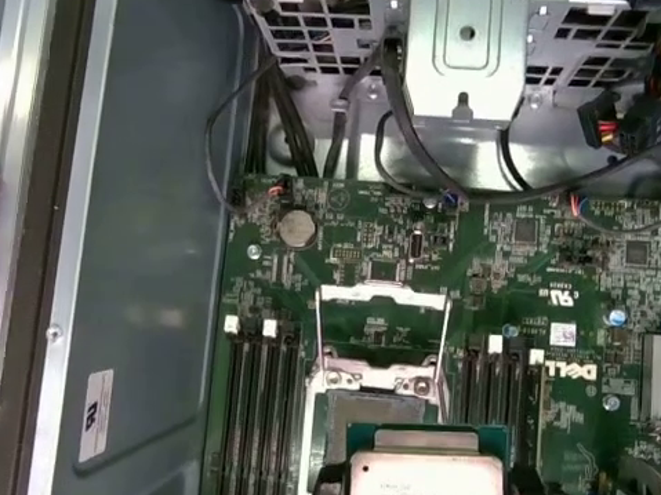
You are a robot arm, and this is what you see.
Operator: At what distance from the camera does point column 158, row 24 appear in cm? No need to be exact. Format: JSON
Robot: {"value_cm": 21}
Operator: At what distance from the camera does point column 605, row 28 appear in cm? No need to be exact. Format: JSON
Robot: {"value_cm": 24}
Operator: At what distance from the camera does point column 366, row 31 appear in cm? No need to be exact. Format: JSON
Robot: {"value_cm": 26}
